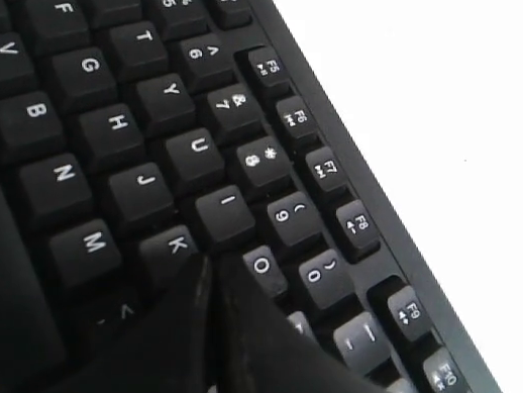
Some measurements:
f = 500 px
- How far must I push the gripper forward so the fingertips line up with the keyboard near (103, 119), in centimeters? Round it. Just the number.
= 3
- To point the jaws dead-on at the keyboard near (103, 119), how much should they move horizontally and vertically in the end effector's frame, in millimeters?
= left 29, then up 41
